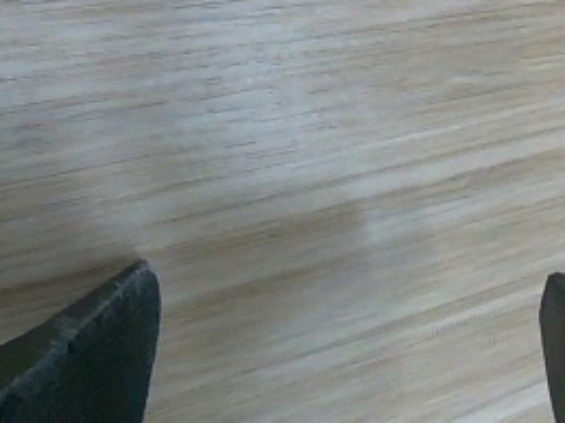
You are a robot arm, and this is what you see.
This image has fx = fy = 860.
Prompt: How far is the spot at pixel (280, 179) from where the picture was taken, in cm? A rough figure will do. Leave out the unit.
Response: 16

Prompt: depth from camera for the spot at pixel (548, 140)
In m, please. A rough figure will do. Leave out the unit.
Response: 0.19

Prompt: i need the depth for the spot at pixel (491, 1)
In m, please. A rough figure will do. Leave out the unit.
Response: 0.18

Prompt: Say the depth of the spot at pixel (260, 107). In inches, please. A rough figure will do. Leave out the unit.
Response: 6

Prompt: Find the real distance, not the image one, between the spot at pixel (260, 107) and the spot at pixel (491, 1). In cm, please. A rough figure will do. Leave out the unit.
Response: 6

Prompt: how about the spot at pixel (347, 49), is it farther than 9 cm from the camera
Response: yes

